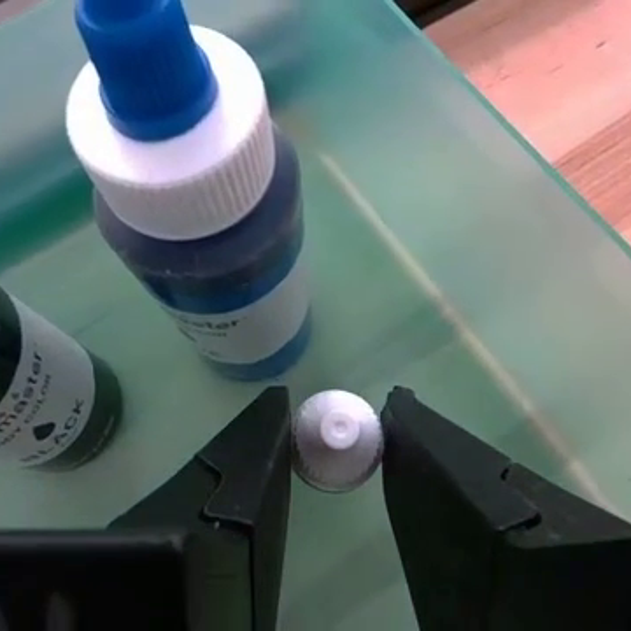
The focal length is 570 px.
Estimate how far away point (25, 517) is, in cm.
15.1
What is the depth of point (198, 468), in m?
0.071
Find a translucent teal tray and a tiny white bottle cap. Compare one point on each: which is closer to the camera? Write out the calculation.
Translucent teal tray: pixel (493, 305), depth ≈ 16.4 cm
Tiny white bottle cap: pixel (337, 428), depth ≈ 10.1 cm
Depths: 10.1 < 16.4
Closer: tiny white bottle cap
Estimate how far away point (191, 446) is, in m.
0.155
